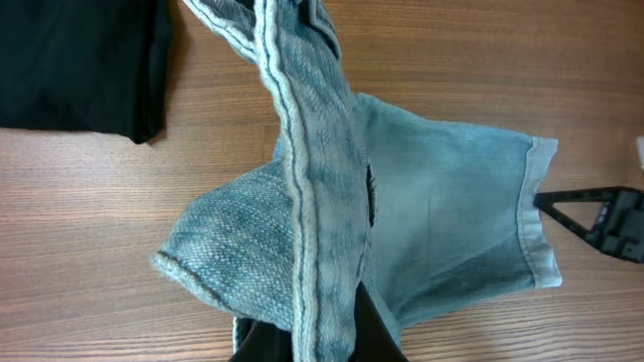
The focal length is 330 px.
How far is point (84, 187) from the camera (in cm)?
33.3
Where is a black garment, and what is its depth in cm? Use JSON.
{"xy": [84, 59], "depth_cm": 30.4}
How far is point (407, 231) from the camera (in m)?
0.385
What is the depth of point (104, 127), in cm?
31.5
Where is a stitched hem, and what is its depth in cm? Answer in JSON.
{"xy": [537, 250], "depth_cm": 40.4}
